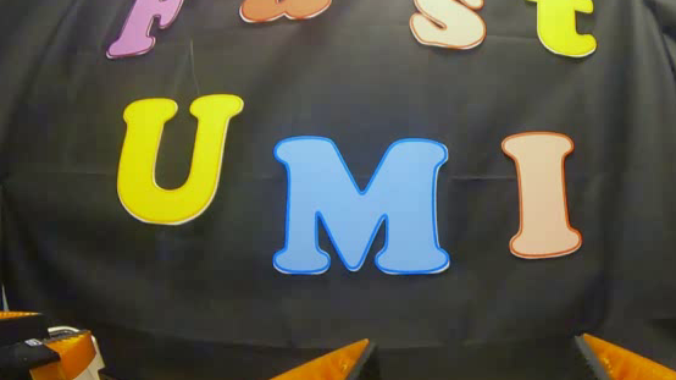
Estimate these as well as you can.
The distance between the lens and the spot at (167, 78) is 0.881 metres.
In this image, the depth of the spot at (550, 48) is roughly 0.746 metres.
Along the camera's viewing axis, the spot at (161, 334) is 0.791 metres out.
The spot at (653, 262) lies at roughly 0.591 metres from the camera.
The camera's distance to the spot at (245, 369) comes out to 0.744 metres.
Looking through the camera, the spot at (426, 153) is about 0.748 metres away.
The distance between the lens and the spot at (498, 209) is 0.706 metres.
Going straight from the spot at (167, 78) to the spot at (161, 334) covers 0.657 metres.
